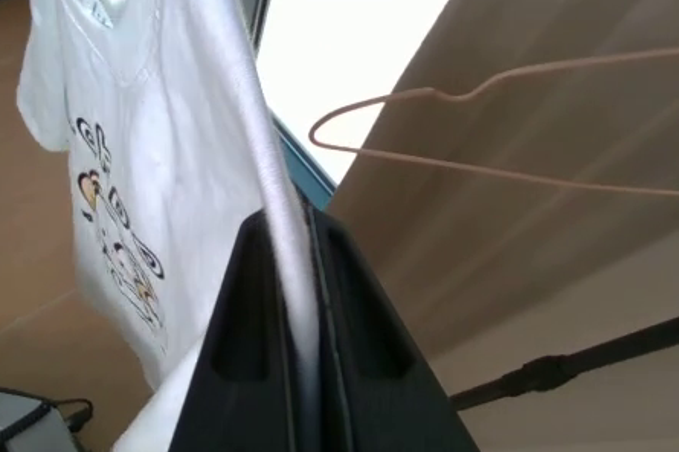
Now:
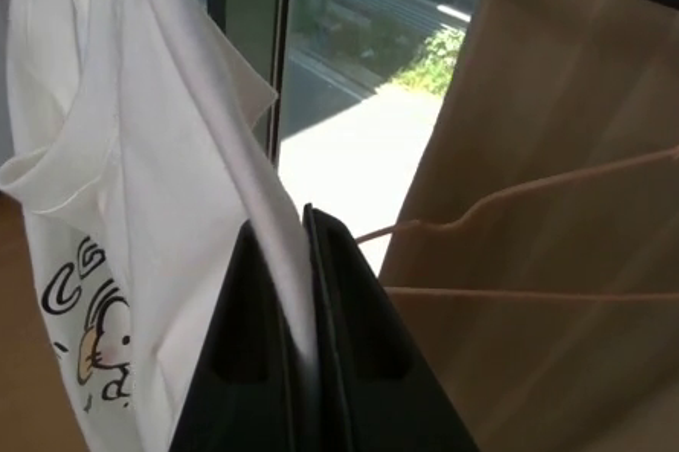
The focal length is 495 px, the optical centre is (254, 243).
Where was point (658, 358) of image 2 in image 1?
[603, 245]
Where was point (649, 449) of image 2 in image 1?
[570, 321]
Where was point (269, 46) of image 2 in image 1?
out of view
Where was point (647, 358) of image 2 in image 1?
[593, 245]
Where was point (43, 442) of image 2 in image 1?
[12, 274]
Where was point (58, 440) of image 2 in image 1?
[27, 274]
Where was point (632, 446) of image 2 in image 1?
[557, 318]
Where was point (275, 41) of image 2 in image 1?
out of view
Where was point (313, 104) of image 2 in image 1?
out of view
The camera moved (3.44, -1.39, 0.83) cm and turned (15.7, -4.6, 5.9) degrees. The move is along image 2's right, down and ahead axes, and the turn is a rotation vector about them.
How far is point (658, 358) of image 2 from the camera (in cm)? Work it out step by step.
In image 1: (603, 245)
Lens distortion: too large to triangulate
Depth ≈ 55.5 cm
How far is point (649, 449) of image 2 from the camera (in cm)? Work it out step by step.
In image 1: (570, 321)
Lens distortion: too large to triangulate
Depth ≈ 60.4 cm
